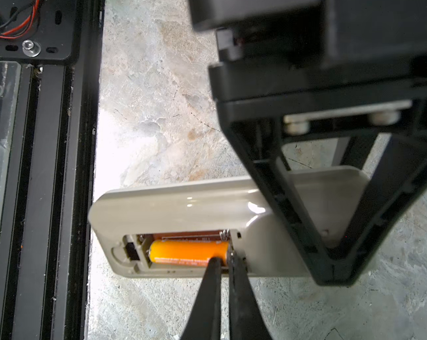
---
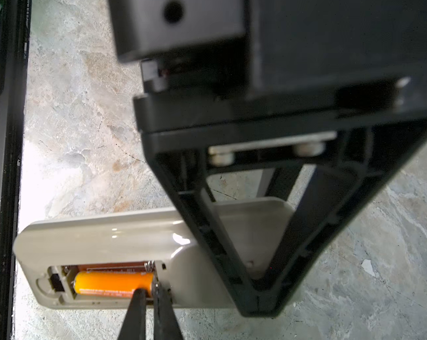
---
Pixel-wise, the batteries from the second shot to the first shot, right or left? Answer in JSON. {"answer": "right"}
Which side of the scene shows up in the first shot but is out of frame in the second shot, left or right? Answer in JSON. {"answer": "left"}
